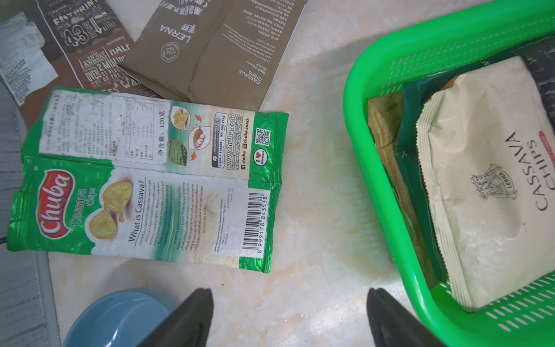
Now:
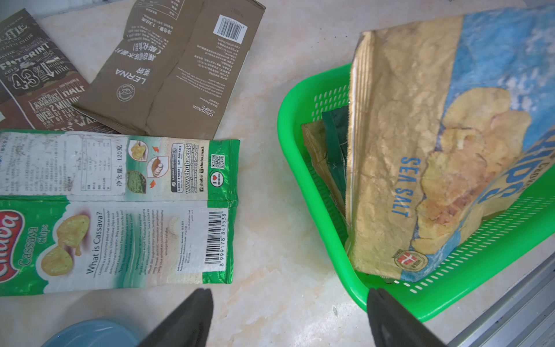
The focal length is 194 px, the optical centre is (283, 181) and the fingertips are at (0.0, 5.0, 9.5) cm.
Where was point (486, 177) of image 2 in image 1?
out of view
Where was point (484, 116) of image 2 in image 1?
out of view
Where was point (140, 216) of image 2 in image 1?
[180, 189]
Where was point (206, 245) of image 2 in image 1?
[244, 228]
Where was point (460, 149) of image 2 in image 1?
out of view
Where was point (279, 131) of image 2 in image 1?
[345, 103]
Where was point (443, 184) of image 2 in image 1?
out of view
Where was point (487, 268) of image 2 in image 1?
out of view
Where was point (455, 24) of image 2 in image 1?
out of view
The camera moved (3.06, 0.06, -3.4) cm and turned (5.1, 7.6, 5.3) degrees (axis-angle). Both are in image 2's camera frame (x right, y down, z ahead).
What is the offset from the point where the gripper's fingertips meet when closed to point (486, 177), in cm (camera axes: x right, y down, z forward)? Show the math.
Match in image 1: out of view, so can't triangulate
Depth by eye ≈ 14.1 cm
Right of the camera = (x − centre x) × depth / focal length = (486 − 283) × 14.1 / 194 = 14.8 cm
Down from the camera = (y − centre y) × depth / focal length = (177 − 181) × 14.1 / 194 = -0.3 cm
From the fingertips = (right, down, depth) − fingertips = (14.8, -0.3, 14.1) − (0.0, 5.0, 9.5) = (14.8, -5.3, 4.6) cm
Between the fingers? no
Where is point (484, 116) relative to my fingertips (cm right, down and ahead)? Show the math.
Match in image 1: out of view, so can't triangulate
Depth by eye ≈ 13.1 cm
Right of the camera ≈ 13.6 cm
Down from the camera ≈ -4.2 cm
From the fingertips = (right, down, depth) − fingertips = (13.6, -4.2, 13.1) − (0.0, 5.0, 9.5) = (13.6, -9.2, 3.6) cm
Between the fingers? no
